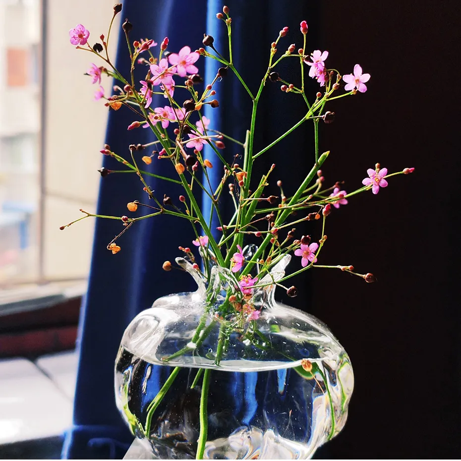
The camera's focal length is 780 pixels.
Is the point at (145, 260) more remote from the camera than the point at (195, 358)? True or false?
true

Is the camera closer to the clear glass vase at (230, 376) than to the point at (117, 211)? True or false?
true

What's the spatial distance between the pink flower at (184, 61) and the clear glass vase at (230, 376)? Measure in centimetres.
12.8 cm

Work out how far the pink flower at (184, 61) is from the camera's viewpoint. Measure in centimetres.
30.6 cm

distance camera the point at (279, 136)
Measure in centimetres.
40.9 cm

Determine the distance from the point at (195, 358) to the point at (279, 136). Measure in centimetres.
14.2 cm

